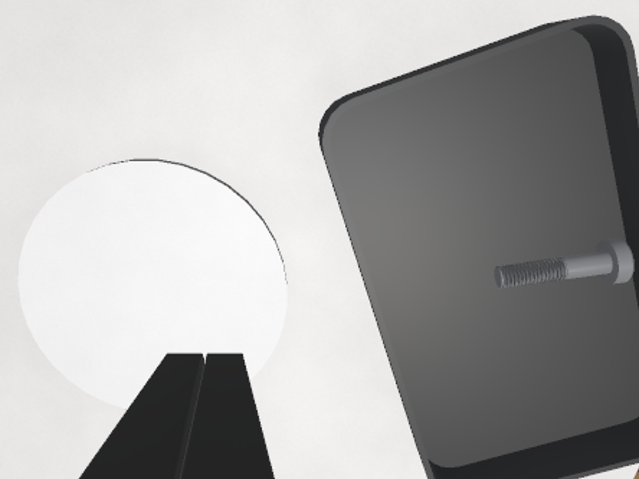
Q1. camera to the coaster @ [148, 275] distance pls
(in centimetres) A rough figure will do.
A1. 21 centimetres.

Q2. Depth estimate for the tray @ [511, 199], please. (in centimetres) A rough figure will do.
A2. 21 centimetres.

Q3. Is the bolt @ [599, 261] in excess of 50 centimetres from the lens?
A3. No.

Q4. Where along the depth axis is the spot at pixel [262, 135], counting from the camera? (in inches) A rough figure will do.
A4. 8 inches.

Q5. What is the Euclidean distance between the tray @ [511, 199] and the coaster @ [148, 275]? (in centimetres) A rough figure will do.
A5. 13 centimetres.

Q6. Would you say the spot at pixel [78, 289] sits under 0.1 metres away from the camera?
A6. No.

